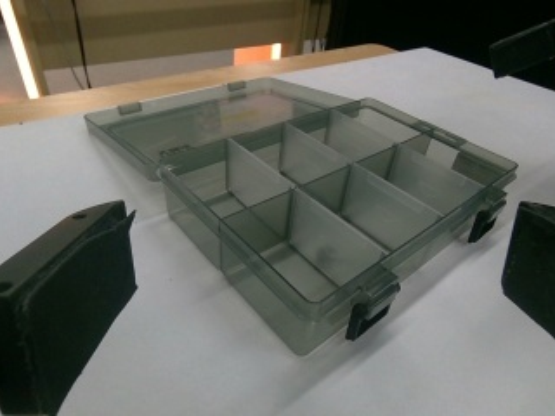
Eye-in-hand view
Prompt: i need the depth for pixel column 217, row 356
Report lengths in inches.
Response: Pixel column 217, row 356 sits about 6.8 in away.

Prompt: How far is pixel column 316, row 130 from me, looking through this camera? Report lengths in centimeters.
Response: About 29.7 cm from the camera.

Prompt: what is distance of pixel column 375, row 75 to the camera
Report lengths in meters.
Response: About 0.501 m.

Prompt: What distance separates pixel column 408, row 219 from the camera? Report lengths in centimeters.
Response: It's about 21.5 cm away.

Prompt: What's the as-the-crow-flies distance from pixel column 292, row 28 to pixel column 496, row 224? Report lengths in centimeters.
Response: Looks like 179.7 cm.

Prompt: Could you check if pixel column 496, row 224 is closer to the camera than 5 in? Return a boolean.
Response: false

